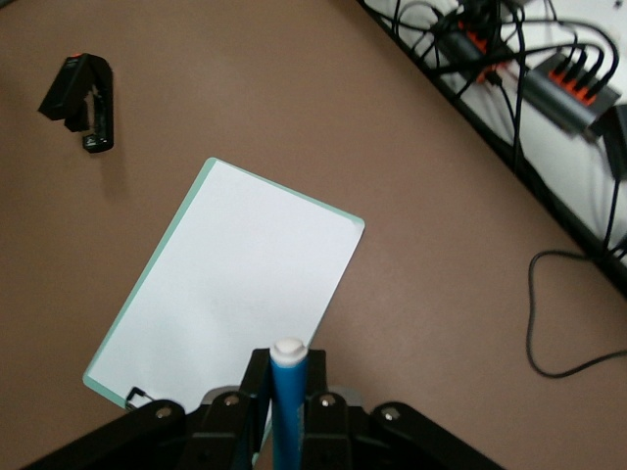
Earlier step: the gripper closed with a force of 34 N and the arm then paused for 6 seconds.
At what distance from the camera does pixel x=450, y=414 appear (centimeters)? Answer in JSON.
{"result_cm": 37.9}

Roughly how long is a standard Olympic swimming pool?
50 metres

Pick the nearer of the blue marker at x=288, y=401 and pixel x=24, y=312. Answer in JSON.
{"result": "blue marker at x=288, y=401"}

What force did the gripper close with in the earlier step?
The gripper closed with a force of 34 N.

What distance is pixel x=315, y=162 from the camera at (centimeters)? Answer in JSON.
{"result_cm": 46.8}

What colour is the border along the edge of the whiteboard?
The border is a pale green.

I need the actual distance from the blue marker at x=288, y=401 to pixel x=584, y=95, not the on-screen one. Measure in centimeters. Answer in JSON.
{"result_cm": 47.6}

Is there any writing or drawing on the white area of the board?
No, the white area of the board looks blank.

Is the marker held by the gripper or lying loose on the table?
Held by the gripper

